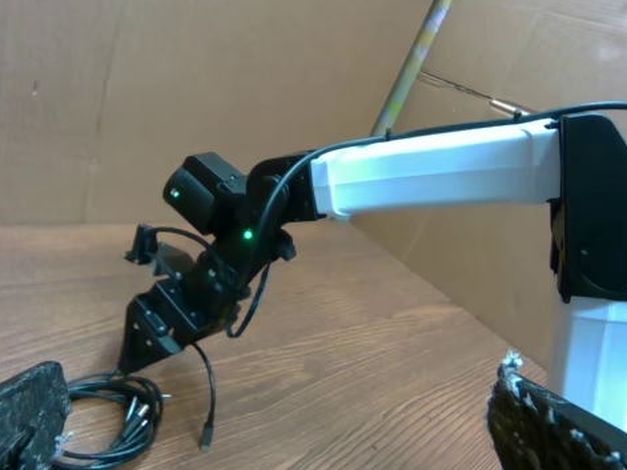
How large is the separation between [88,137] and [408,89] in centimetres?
78.3

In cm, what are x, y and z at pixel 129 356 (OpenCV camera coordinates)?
(-18.7, 12.3, 42.7)

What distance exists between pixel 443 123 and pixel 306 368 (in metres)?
0.707

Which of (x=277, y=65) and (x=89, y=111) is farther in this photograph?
(x=277, y=65)

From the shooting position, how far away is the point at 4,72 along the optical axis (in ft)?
1.863

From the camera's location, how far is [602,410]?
1.053 ft

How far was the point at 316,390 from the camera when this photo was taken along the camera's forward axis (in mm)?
614

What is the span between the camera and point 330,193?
1.196ft

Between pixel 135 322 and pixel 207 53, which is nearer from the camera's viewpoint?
pixel 135 322

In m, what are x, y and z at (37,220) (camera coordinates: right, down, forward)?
(-0.470, -0.025, 0.703)

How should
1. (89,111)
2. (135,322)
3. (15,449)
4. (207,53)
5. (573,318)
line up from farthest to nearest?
1. (207,53)
2. (89,111)
3. (135,322)
4. (573,318)
5. (15,449)

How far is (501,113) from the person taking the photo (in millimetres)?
976

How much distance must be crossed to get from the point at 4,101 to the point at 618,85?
40.76 inches

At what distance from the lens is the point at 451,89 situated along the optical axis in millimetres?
1051

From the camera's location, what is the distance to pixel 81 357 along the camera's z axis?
50.3cm

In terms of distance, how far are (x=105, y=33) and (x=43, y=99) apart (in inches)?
5.34

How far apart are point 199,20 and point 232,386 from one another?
22.84 inches

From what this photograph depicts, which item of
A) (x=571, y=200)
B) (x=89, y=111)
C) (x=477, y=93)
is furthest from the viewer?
(x=477, y=93)

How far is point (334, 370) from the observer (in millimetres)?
668

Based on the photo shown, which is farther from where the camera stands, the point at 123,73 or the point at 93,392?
the point at 123,73

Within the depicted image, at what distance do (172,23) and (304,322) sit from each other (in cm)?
54.0

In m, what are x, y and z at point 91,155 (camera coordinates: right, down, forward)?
(-0.376, -0.135, 0.705)

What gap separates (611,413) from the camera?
1.049 ft
